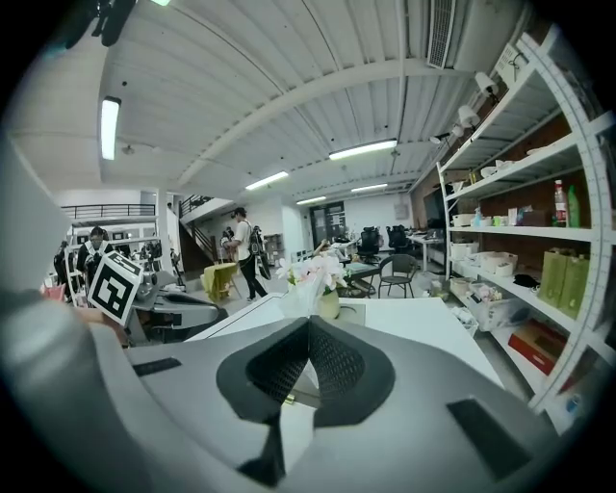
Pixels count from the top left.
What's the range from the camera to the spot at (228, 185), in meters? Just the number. 3.819
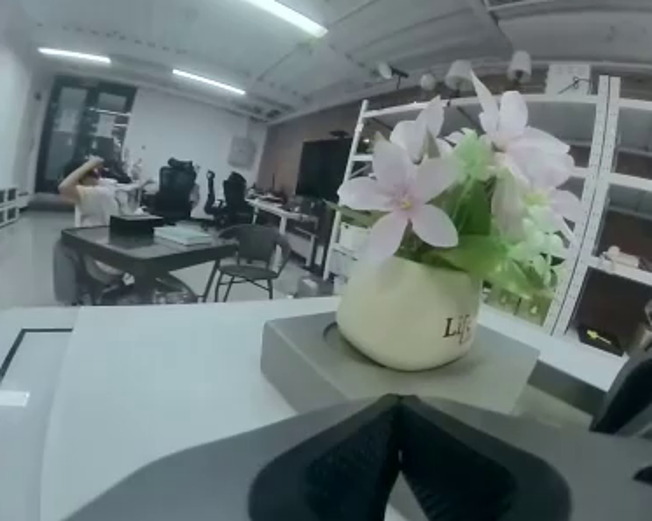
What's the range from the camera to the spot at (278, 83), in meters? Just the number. 4.315
